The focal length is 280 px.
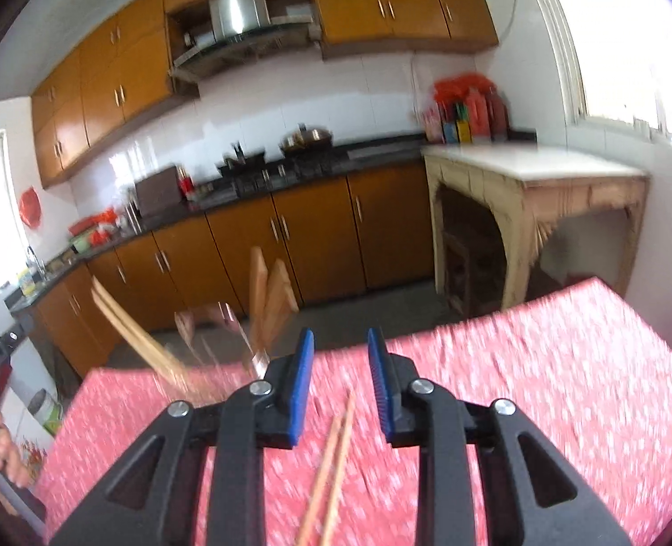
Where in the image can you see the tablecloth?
[521, 402]

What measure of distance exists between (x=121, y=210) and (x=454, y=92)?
8.267 feet

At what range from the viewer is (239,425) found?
0.203 feet

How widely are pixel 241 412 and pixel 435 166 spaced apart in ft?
3.90

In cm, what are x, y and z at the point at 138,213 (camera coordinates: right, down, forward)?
(-152.9, -44.9, 168.1)

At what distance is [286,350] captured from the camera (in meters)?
1.31

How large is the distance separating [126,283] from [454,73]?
2630 mm

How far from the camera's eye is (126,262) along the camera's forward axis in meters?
1.33

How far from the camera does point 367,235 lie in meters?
1.38

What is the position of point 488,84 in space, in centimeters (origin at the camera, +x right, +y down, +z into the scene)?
(97.5, -121.1, 125.3)

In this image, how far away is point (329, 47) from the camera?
1.12 m

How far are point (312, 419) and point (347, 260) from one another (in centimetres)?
115.1

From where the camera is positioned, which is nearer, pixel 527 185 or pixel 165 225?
pixel 527 185

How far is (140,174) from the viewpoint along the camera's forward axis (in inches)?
62.99

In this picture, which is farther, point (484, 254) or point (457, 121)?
point (457, 121)

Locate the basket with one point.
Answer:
(208, 335)

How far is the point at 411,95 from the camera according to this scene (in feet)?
4.91

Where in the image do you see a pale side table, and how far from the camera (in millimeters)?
(534, 179), 485 millimeters

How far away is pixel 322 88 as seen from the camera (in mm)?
1461

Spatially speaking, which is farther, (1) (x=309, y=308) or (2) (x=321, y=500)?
(1) (x=309, y=308)
